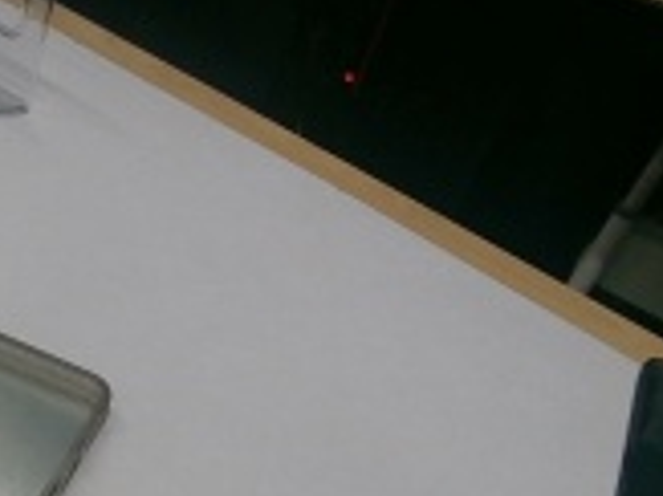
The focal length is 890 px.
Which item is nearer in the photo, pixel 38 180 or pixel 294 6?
pixel 38 180

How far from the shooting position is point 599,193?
5.680ft

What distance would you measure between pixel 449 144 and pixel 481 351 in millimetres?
1528

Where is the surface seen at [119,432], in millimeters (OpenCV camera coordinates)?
(-63, 55, 255)

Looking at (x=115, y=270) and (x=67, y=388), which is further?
(x=115, y=270)

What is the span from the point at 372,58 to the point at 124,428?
1878mm

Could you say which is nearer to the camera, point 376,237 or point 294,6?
point 376,237

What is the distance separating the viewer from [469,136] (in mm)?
1854

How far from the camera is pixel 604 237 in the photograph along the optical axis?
1.72 m

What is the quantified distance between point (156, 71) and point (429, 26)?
141.7cm

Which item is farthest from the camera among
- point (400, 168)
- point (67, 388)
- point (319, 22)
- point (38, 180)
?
point (400, 168)

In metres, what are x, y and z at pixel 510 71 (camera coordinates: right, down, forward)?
(0.313, -0.320, 1.776)

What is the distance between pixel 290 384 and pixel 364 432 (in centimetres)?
3.0

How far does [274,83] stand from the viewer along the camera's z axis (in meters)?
1.69

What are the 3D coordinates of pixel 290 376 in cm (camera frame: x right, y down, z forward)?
(-1.5, 4.6, 31.7)

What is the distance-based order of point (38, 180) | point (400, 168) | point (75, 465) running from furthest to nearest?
1. point (400, 168)
2. point (38, 180)
3. point (75, 465)

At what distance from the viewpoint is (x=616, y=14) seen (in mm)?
1129

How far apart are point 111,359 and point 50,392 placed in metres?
0.03

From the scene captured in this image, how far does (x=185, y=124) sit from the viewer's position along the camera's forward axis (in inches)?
19.46

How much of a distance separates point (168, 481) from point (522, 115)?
5.275ft

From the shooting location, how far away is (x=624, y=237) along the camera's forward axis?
69.11 inches

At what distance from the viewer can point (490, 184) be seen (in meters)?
1.82

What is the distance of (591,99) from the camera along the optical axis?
5.623 ft
